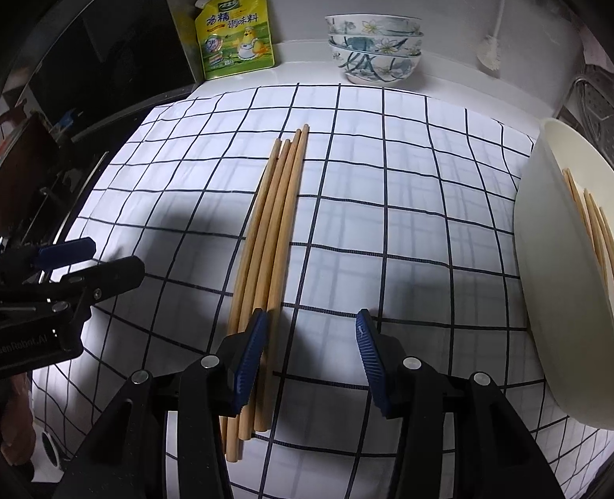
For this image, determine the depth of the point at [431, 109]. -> Roughly 19.7 cm from the viewpoint.
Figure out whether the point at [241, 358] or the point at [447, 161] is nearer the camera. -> The closer one is the point at [241, 358].
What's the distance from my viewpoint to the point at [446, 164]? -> It's about 17.6 cm away.
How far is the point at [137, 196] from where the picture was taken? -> It's 18.8 cm away.
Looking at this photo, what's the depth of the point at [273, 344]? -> Roughly 12.1 cm.
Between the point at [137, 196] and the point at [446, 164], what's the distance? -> Looks like 28.5 cm.
